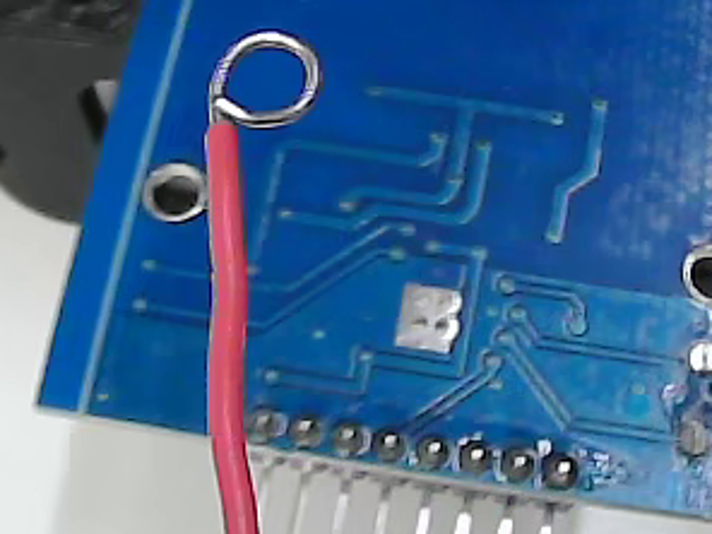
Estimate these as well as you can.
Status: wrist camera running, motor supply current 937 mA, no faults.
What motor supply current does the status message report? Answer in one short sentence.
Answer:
The motor supply current is 937 mA.
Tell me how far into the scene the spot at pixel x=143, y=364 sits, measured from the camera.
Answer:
The depth at the spot at pixel x=143, y=364 is 8.6 inches.
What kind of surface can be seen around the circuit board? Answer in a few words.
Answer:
A plain white surface
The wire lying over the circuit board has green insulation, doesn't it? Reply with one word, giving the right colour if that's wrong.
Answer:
Red
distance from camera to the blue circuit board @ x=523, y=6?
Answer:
Relative to the camera, the blue circuit board @ x=523, y=6 sits at a depth of 9.4 inches.
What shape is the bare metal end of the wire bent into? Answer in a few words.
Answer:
A round loop
